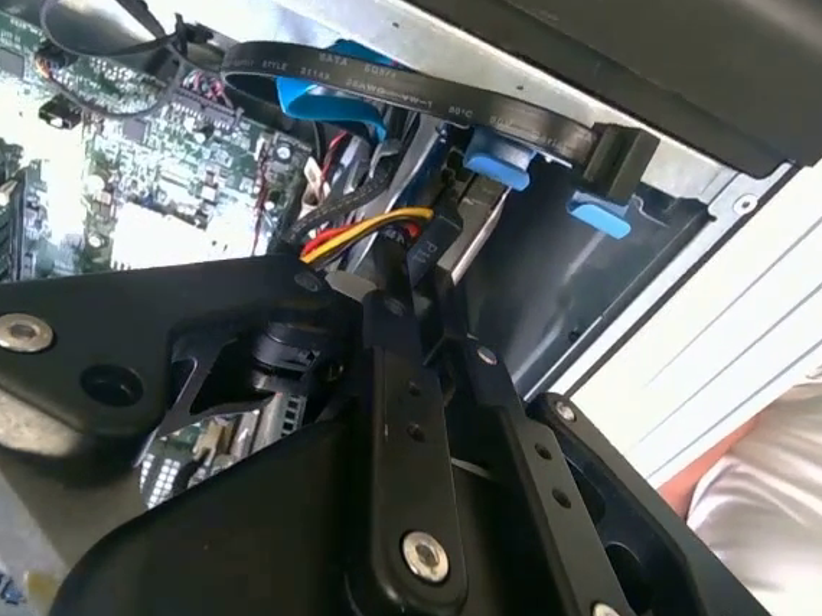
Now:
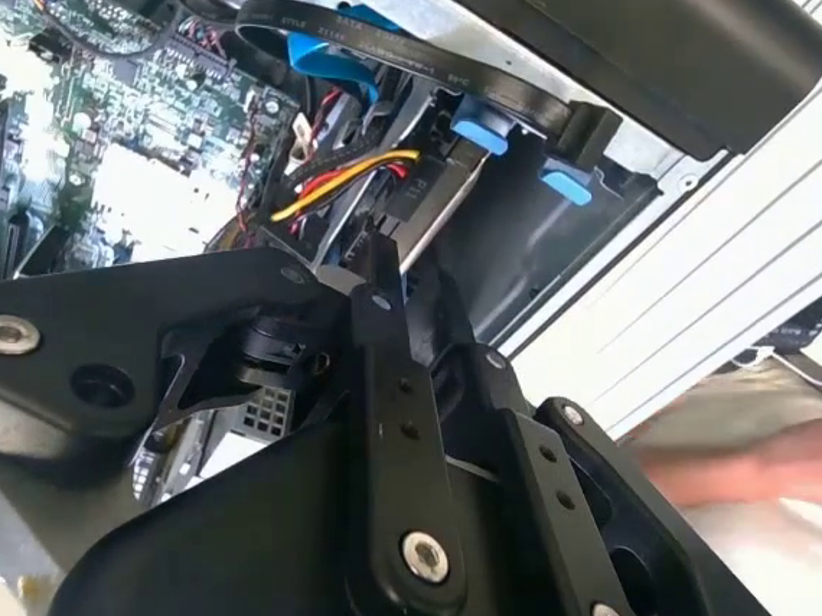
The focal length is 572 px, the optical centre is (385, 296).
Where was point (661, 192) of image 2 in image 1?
[713, 217]
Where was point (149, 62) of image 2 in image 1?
[157, 119]
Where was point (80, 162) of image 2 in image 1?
[97, 223]
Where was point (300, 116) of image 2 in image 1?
[310, 160]
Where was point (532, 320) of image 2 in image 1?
[574, 369]
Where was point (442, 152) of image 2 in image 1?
[457, 191]
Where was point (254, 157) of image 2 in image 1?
[269, 205]
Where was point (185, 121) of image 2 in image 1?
[197, 175]
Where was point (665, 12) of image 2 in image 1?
[701, 12]
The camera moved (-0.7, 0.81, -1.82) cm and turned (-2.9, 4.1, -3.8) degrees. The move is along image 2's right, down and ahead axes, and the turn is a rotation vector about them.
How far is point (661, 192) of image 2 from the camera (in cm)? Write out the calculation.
In image 1: (713, 217)
Lens distortion: small
Corrected for the turn = (713, 217) rotated by (2.9, -4.1, 3.8) degrees = (668, 211)
Disparity in y = 211 - 192 = 19 px
Pixels from centre = 211 - 296 = -85 px
Depth = (focal length * move down - pixels from centre * move ahead) / disparity = (572 * 0.81 - (-85) * (-1.82)) / 19 = (463.32 - 154.7) / 19 = 308.62 / 19 = 16.2 cm
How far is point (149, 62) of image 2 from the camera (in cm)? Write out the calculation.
In image 1: (157, 119)
Lens distortion: small
Corrected for the turn = (157, 119) rotated by (2.9, -4.1, 3.8) degrees = (117, 64)
Disparity in x = 117 - 149 = -32 px
Pixels from centre = 117 - 385 = -268 px
Depth = (focal length * move right - pixels from centre * move ahead) / disparity = (572 * (-0.7) - (-268) * (-1.82)) / (-32) = (-400.4 - 487.76) / (-32) = -888.16 / (-32) = 27.8 cm
